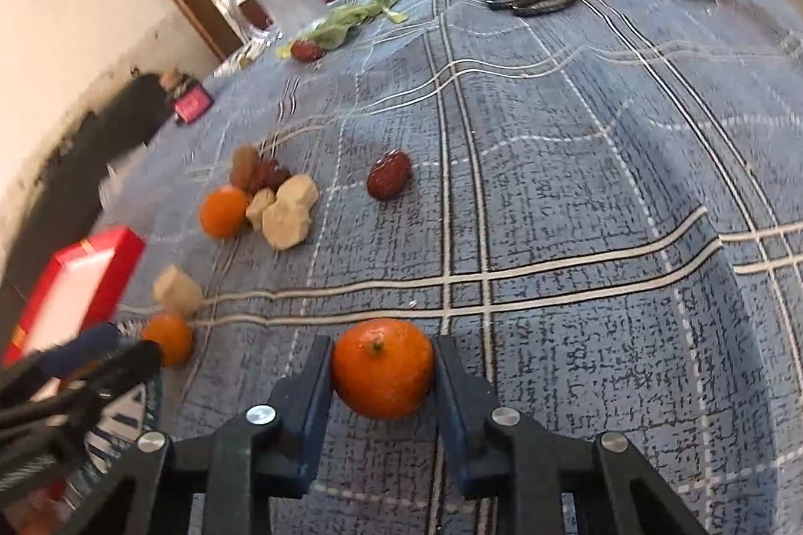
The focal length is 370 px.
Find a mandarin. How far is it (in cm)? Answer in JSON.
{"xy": [383, 368], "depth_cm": 9.8}
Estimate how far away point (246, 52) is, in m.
0.558
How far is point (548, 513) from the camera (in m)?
0.046
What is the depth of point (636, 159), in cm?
12.7
